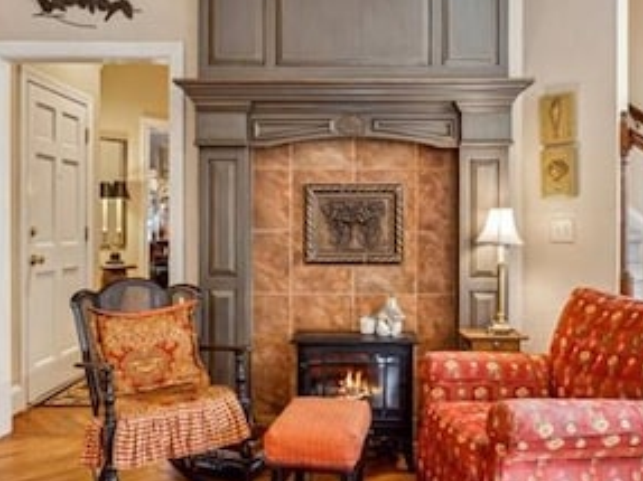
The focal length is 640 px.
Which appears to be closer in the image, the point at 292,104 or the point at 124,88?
the point at 292,104

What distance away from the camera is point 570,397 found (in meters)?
2.44

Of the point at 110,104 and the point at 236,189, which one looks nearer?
the point at 236,189

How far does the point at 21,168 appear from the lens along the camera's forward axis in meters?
4.10

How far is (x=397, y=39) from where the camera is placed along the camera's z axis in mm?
3487

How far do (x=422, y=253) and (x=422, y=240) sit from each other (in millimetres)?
75

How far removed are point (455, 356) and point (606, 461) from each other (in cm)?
82

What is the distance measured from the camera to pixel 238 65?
356cm

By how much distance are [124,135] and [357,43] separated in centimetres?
295

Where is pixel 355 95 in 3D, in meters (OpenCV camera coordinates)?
(0.19, -0.77, 3.42)

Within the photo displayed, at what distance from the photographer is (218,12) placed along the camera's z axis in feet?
11.7

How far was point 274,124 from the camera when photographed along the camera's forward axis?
351 cm

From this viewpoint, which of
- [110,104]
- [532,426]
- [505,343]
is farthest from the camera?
[110,104]

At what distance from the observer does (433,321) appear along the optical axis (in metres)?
3.55

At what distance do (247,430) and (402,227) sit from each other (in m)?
1.42

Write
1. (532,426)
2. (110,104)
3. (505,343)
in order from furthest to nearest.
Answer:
(110,104), (505,343), (532,426)

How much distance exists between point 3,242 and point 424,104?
2.45 meters

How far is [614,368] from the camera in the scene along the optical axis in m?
2.26

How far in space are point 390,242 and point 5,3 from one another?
8.20 feet

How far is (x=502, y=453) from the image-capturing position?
189 cm

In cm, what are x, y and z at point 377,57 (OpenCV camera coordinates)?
(31, -99, 349)

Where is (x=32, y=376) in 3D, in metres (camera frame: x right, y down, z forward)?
(-1.87, 0.89, 4.28)
